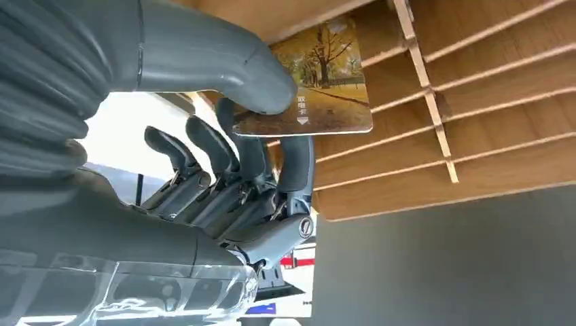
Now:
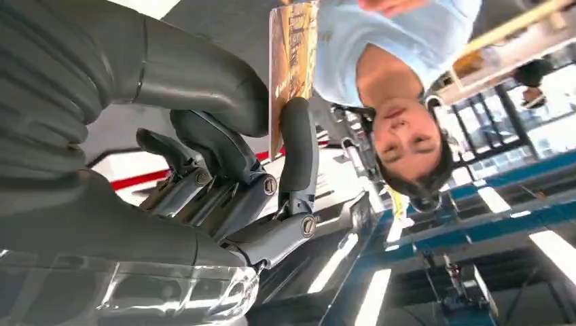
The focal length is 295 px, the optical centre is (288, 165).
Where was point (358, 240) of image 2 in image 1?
out of view
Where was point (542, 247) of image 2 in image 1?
out of view
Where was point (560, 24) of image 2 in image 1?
out of view
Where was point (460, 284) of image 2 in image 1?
out of view
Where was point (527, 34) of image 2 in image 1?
out of view
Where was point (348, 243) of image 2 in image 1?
out of view
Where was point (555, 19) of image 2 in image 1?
out of view
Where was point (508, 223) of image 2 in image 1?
out of view
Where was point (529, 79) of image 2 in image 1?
out of view
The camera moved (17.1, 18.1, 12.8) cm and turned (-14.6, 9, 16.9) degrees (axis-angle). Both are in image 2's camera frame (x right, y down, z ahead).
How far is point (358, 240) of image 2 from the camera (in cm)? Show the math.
Match in image 1: out of view, so can't triangulate
Estimated depth ~ 489.0 cm
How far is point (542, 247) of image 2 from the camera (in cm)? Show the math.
Match in image 1: out of view, so can't triangulate
Estimated depth ~ 266.0 cm
